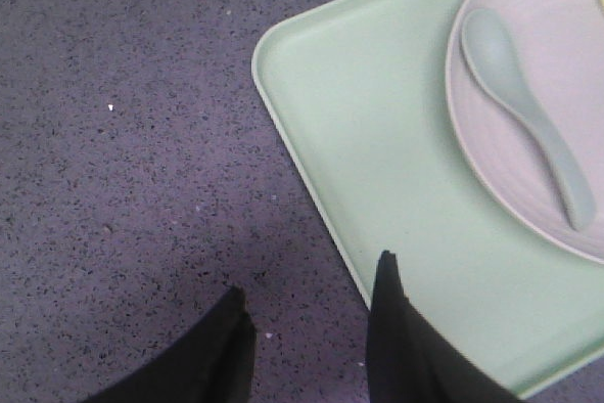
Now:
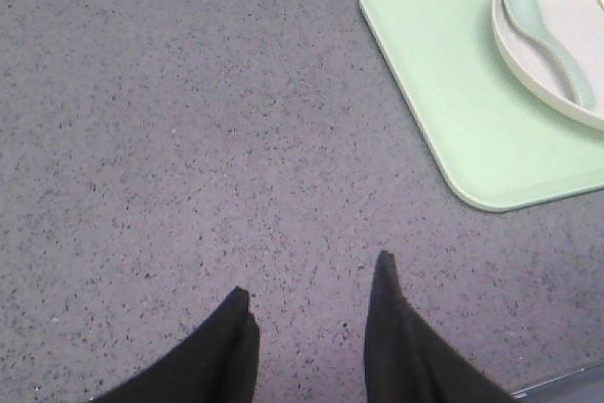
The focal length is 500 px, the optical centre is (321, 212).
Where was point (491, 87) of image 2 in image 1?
[451, 203]
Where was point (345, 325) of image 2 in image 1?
out of view
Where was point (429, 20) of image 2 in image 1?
[357, 99]
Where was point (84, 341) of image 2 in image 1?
out of view
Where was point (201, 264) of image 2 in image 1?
out of view
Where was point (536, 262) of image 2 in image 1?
out of view
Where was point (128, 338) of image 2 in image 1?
out of view
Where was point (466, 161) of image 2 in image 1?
hidden
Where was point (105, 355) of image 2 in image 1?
out of view
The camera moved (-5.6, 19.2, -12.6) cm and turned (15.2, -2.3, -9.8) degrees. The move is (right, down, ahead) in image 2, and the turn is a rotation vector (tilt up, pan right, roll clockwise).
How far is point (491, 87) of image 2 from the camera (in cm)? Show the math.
In image 1: (451, 203)
Lens distortion: small
Corrected for the turn = (451, 203) rotated by (-15.2, 2.3, 9.8) degrees = (466, 364)
Parallax in y = 364 - 87 = 277 px
Pixels from centre = 364 - 212 = 152 px
Depth = (focal length × move down - pixels from centre × move ahead) / parallax = (500 × 19.2 - 152 × (-12.6)) / 277 = (9600 - (-1915.2)) / 277 = 11515.2 / 277 = 41.6 cm
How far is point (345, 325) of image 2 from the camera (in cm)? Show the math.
In image 1: out of view, so can't triangulate
Depth ≈ 30.8 cm
